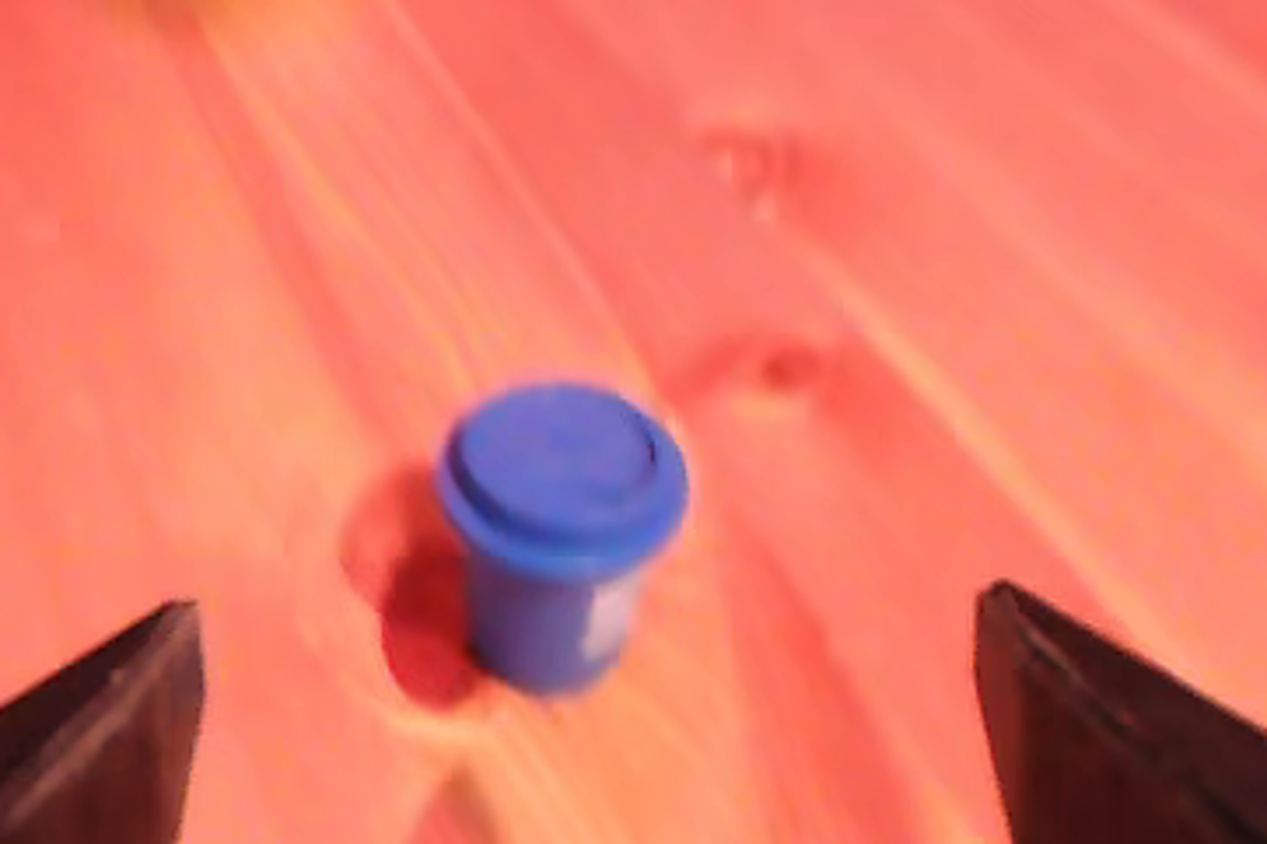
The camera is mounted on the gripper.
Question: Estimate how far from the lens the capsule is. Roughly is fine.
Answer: 21 cm

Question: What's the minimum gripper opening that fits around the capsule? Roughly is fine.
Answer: 3 cm

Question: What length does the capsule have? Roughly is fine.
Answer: 5 cm

